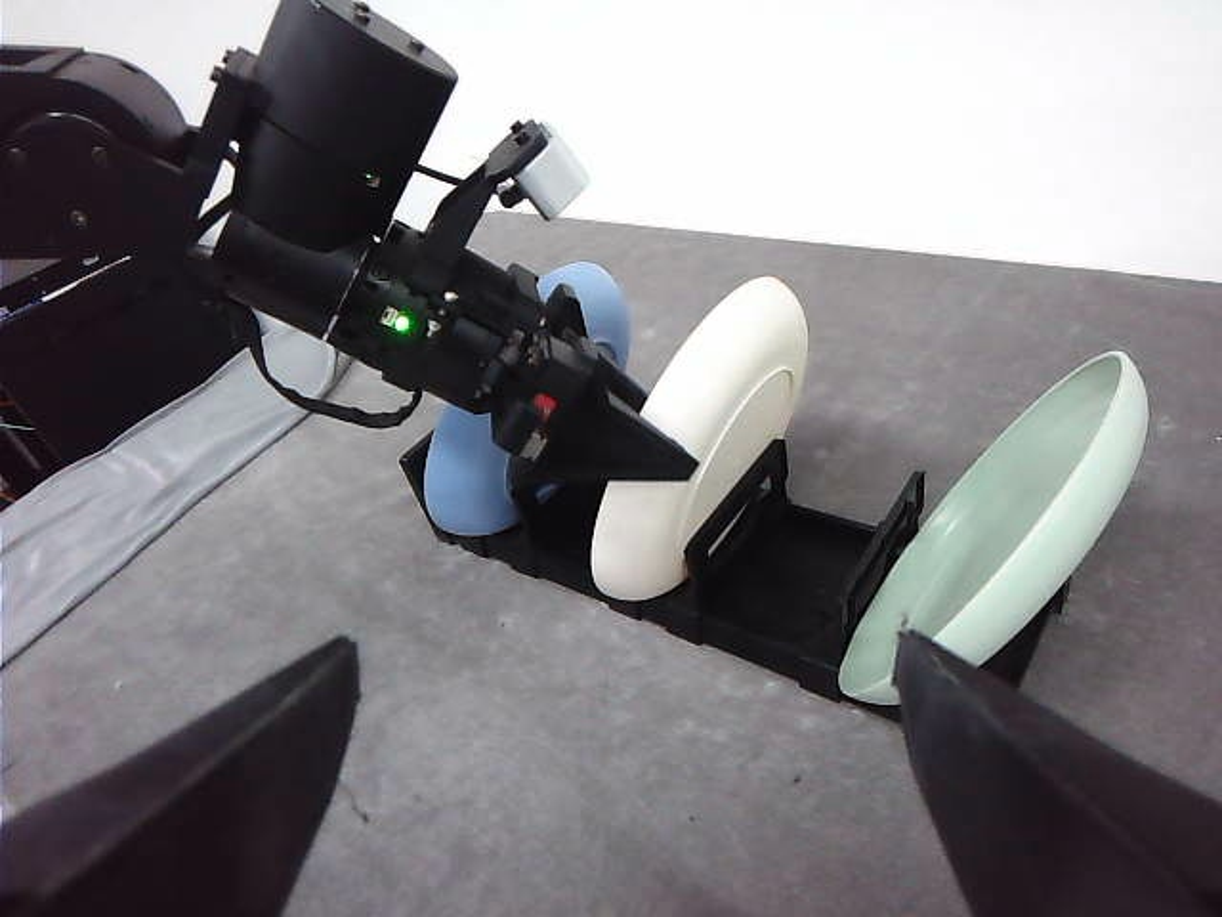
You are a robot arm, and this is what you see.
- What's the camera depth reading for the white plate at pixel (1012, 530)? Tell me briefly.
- The white plate at pixel (1012, 530) has a depth from the camera of 45.6 centimeters.
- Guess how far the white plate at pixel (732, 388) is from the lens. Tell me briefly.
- In camera coordinates, the white plate at pixel (732, 388) has a depth of 43.2 centimeters.
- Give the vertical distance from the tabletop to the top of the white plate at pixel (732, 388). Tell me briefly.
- The top of the white plate at pixel (732, 388) is 18.7 centimeters above the tabletop.
